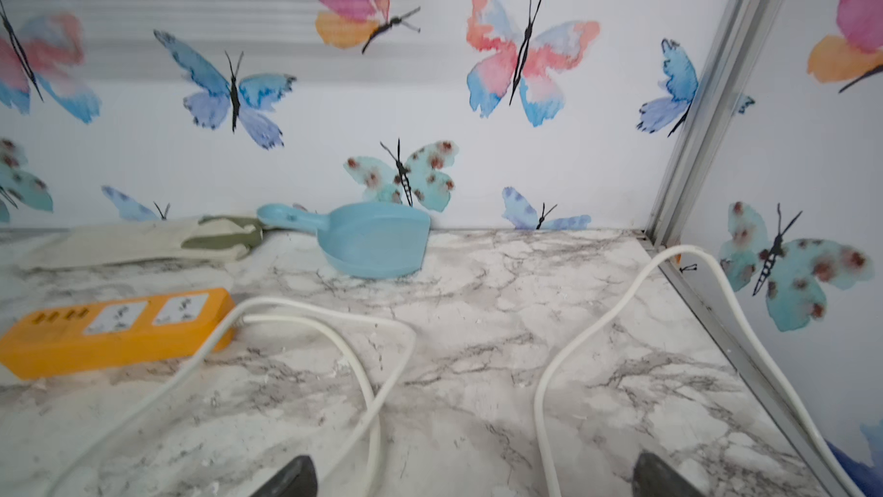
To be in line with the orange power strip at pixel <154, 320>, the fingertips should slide 0.268 metres to the left.
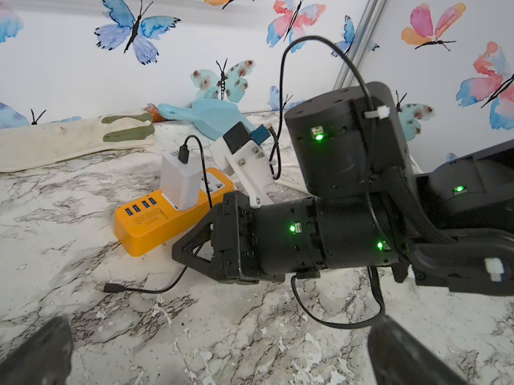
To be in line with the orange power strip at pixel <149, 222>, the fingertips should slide 0.073 metres to the left.
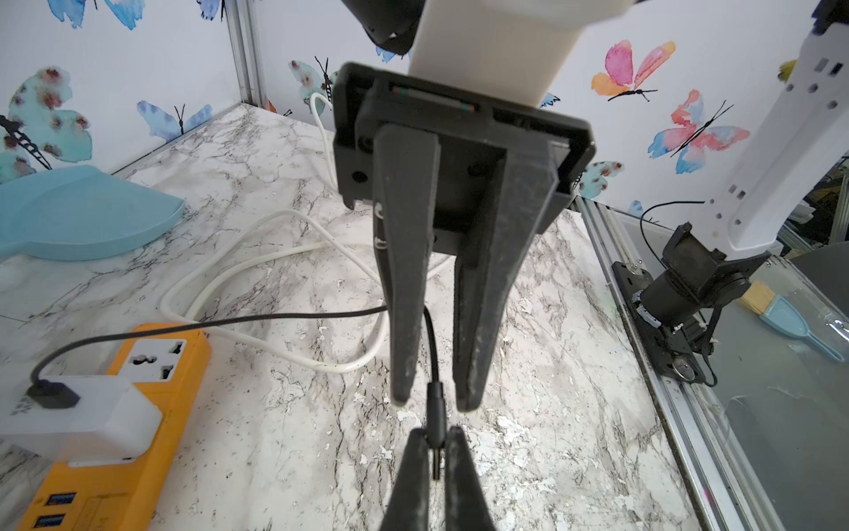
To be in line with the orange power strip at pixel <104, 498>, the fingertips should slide 0.194 metres to the left.
